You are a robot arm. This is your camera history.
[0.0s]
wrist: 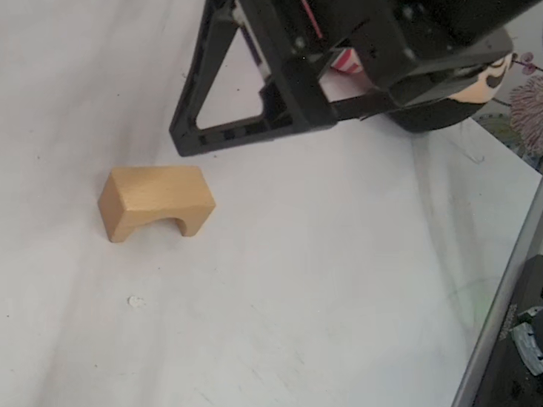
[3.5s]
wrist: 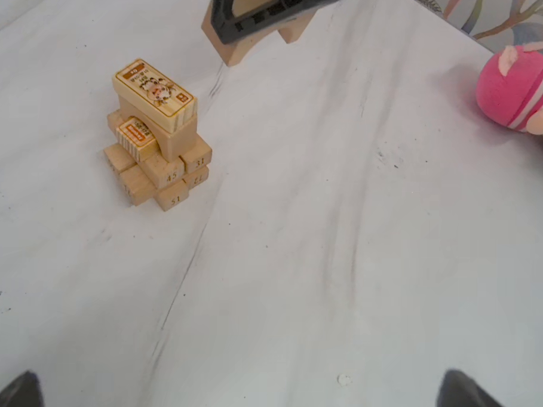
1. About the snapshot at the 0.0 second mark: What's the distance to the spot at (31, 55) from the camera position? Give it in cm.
33.7
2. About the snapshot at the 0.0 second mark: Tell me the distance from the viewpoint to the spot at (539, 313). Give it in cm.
41.0
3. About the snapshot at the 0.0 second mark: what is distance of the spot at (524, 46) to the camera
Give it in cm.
64.9
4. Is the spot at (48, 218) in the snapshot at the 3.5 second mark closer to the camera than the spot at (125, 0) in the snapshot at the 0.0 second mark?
yes
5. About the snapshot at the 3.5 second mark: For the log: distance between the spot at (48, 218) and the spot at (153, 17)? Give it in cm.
26.5
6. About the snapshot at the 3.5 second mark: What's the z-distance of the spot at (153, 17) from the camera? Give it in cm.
45.6
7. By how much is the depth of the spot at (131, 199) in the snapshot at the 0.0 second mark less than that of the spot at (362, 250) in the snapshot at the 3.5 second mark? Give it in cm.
8.7
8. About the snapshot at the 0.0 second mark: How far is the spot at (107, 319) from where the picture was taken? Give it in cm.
24.9
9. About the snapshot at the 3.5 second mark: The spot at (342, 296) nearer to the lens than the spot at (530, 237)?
yes
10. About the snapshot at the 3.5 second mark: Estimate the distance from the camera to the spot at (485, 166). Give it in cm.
43.1
